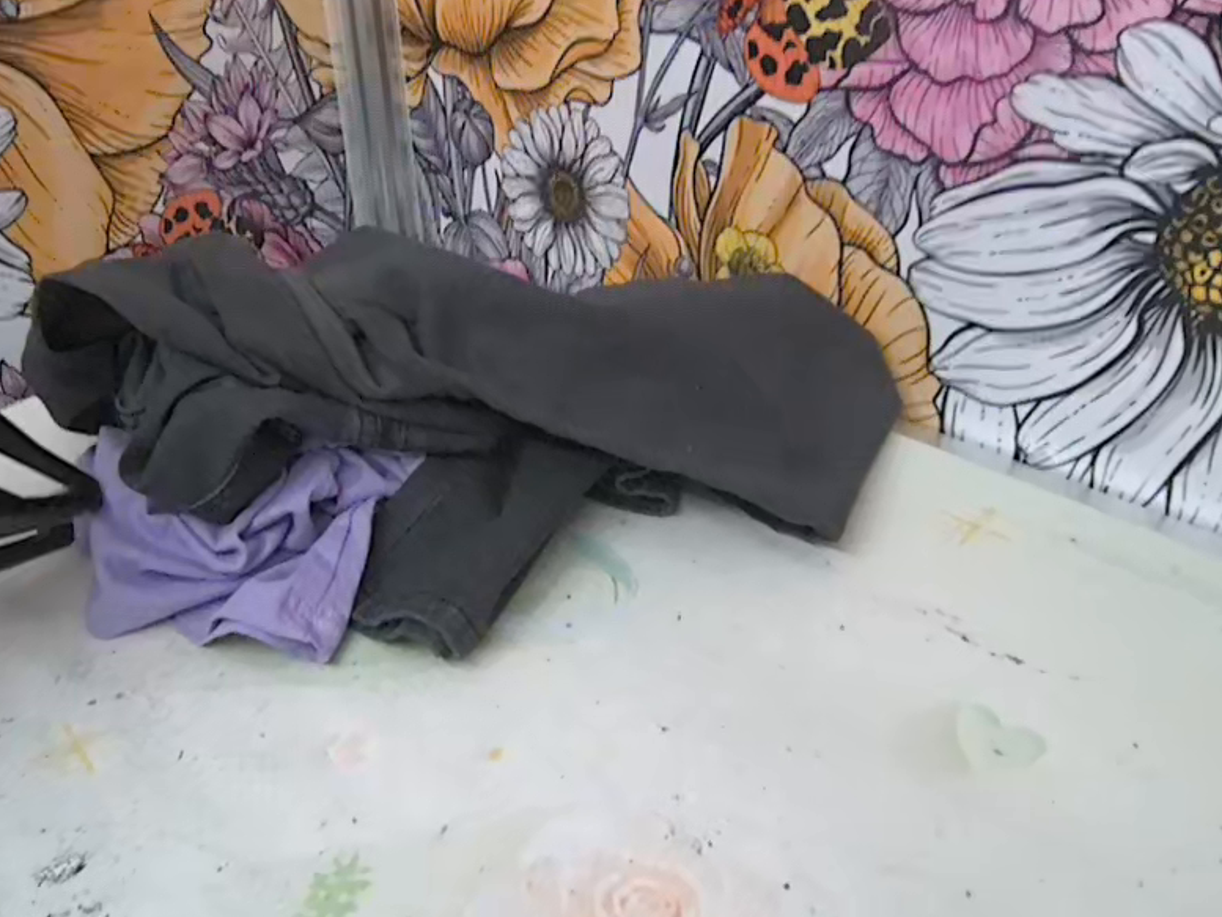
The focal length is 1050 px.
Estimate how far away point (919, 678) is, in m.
0.441
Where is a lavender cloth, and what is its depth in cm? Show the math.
Position in the image: (260, 581)
Opposite edges: (79, 533), (364, 558)
Size in the image = √((364 - 79)² + (558 - 533)²) = 286 px
Real size ≈ 13.4 cm
Depth = focal length · real size / size in the image = 1050 · 13.4 / 286 = 49.2 cm
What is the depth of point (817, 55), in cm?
59.1
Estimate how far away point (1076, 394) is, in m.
0.555
